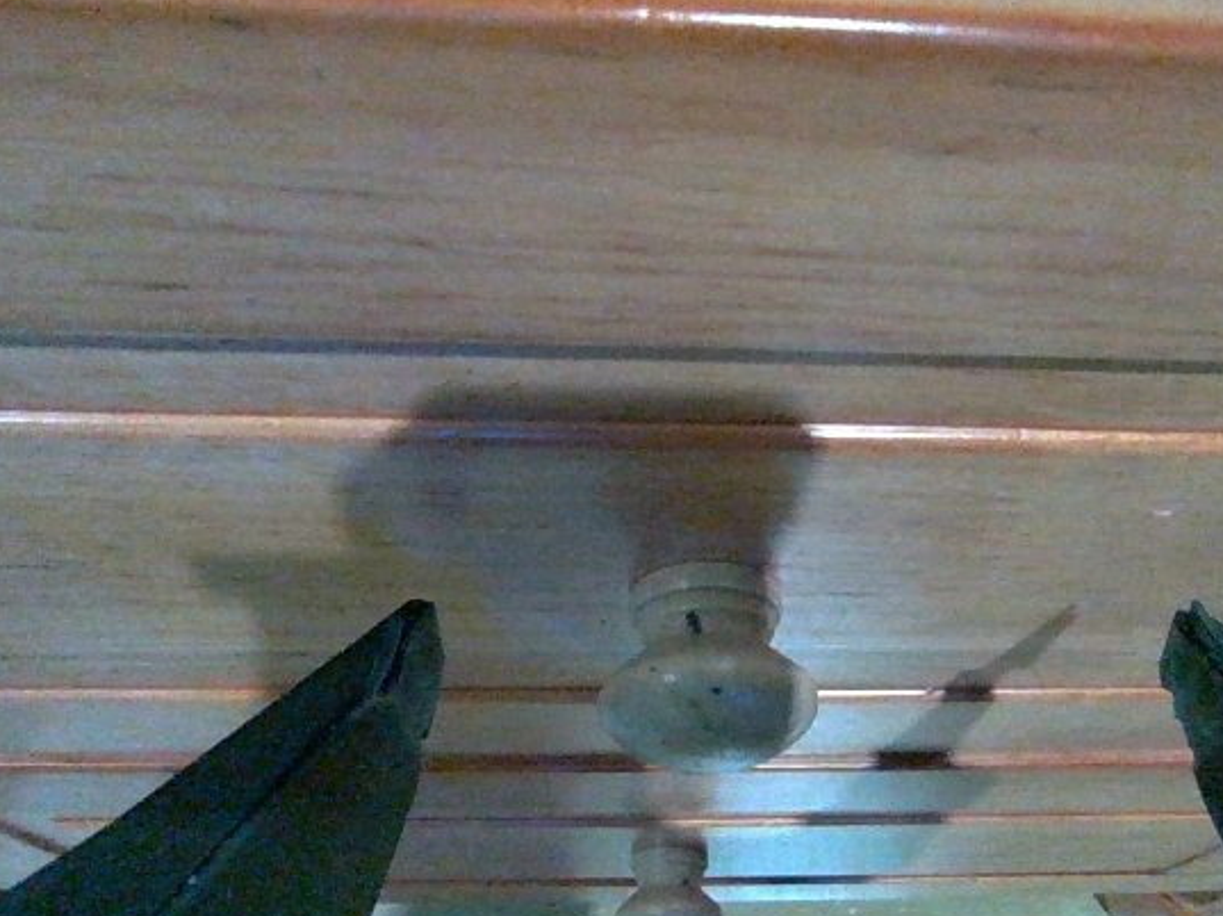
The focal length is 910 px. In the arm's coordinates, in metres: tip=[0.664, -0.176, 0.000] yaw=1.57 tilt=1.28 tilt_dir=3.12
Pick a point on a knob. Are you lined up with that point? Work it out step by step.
Knob: pixel (702, 684)
Spot straight below the gripper: (798, 641)
Offset right in the image: about -0.011 m
Offset up in the image: about -0.008 m
Image right, in the arm's axes = (cos(yaw), sin(yaw)) = (cos(1.57), sin(1.57)) = (0.001, 1.000)
Image up, in the arm's axes = (-sin(yaw), cos(yaw)) = (-1.000, 0.001)
Move = offset right * image right + offset up * image up = -0.011 * (0.001, 1.000) + (-0.008) * (-1.000, 0.001) = (0.008, -0.011) m
New position = tip + move = (0.664, -0.176) + (0.008, -0.011) = (0.672, -0.187) m
Length of the move = sqrt(0.008^2 + (-0.011)^2) = 0.014 m
Lined up (within 0.02 m)? 0.014 < 0.02, so yes
